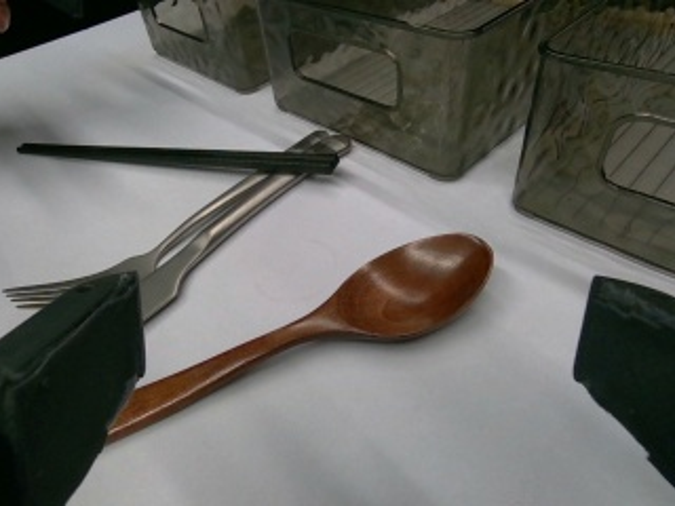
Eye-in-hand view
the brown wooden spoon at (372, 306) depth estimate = 17.5 cm.
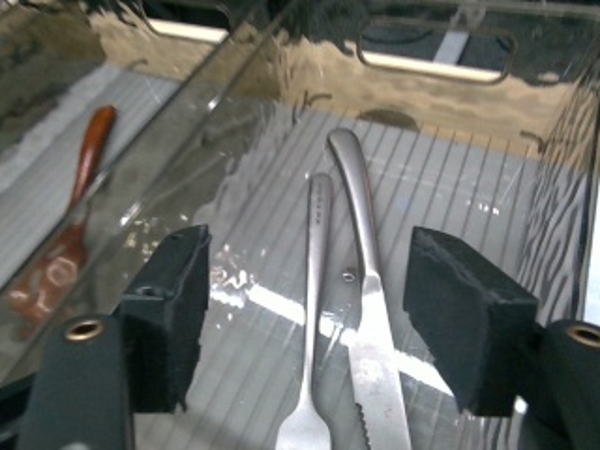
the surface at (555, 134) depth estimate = 22.2 cm.
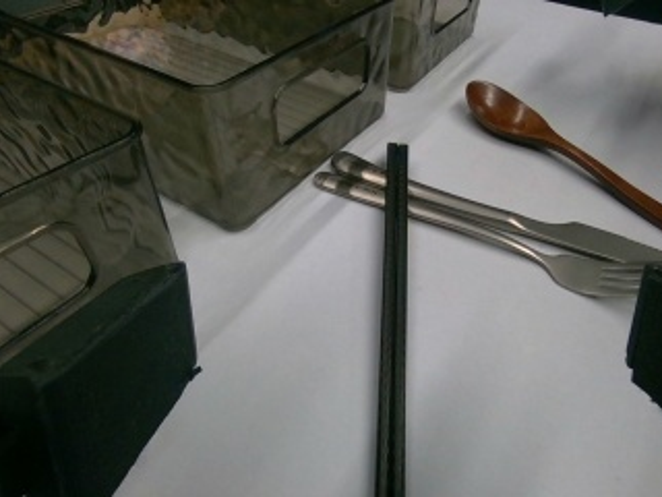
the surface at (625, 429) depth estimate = 15.9 cm.
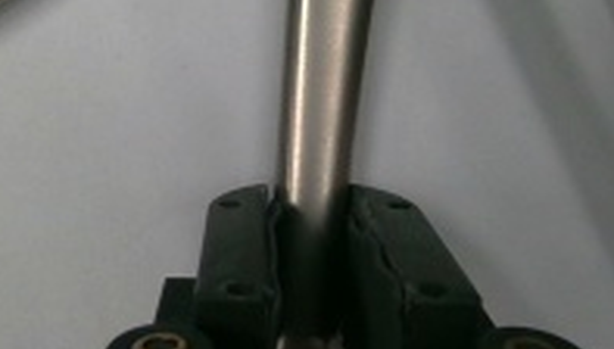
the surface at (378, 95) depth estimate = 10.9 cm.
